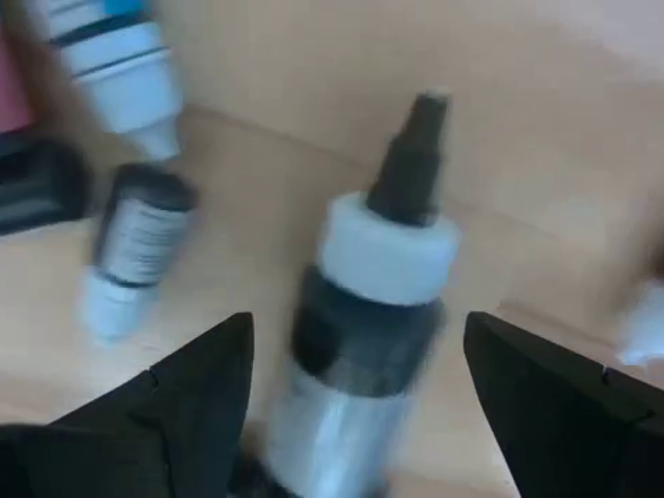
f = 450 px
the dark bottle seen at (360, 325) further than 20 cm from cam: no
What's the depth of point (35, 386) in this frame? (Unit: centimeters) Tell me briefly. 13.4 cm from the camera.
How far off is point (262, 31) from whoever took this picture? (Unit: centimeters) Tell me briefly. Maybe 9.5 cm.
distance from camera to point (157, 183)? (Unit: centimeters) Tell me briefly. Around 9.6 cm.
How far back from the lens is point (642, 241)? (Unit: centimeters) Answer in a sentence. The depth is 12.6 cm.
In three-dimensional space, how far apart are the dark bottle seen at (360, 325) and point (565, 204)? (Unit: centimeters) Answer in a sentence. It's about 6.6 cm.
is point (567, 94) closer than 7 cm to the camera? no
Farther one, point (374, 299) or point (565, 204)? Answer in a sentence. Point (565, 204) is farther.
